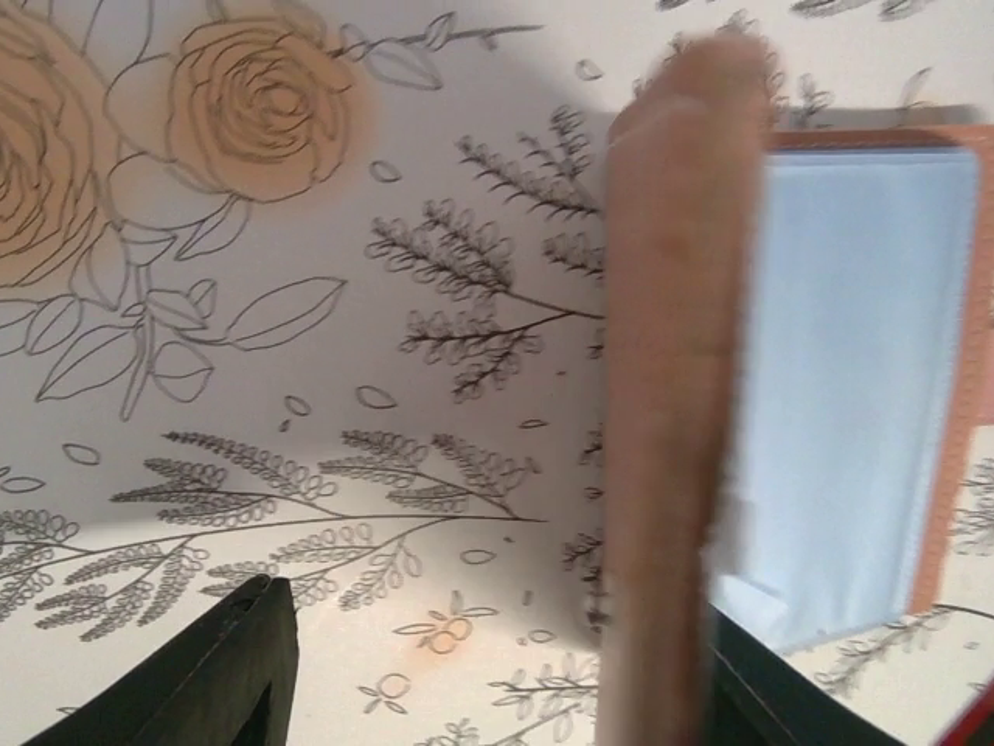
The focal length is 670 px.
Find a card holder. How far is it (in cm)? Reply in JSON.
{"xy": [881, 364], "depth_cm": 12.9}
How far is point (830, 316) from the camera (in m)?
0.124
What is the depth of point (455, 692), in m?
0.133
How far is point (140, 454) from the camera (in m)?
0.108
